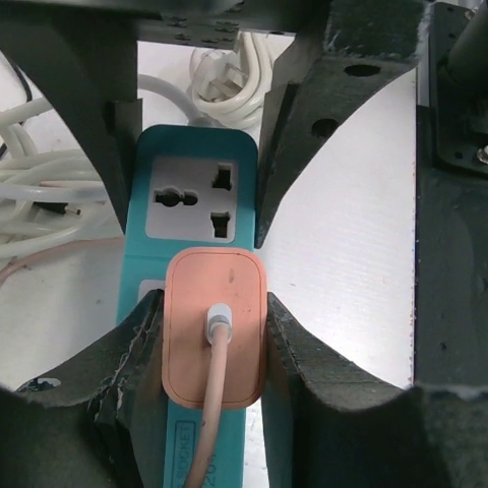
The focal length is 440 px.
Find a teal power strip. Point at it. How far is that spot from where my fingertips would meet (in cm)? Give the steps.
Where the fingertips would meet: pixel (216, 303), depth: about 14.9 cm
Teal power strip: pixel (189, 144), depth: about 17.5 cm
Ahead = object depth - fingertip depth = 17.5 - 14.9 = 2.6 cm
Right of the fingertips: about -1.1 cm
Down from the fingertips: about -5.9 cm
Distance = sqrt(ahead^2 + right^2 + down^2) = sqrt(2.6^2 + (-1.1)^2 + (-5.9)^2) = 6.5 cm
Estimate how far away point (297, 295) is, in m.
0.251
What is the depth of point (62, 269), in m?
0.242
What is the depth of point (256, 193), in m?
0.171
